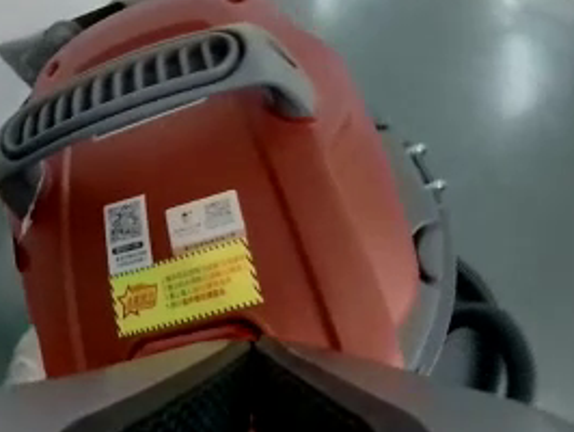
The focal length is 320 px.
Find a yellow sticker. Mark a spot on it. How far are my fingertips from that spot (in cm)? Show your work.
Where the fingertips would meet: at (246, 329), depth ≈ 10.7 cm
Yellow sticker: at (201, 284), depth ≈ 12.1 cm
Ahead = object depth − fingertip depth = 12.1 − 10.7 = 1.4 cm
Right of the fingertips ≈ -1.8 cm
Down from the fingertips ≈ -1.1 cm
Straight-line distance = √(ahead² + right² + down²) = √(1.4² + (-1.8)² + (-1.1)²) = 2.5 cm
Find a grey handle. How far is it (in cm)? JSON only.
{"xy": [167, 76], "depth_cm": 11.1}
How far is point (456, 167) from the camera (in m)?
0.553
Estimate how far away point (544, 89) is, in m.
0.587
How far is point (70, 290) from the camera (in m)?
0.125
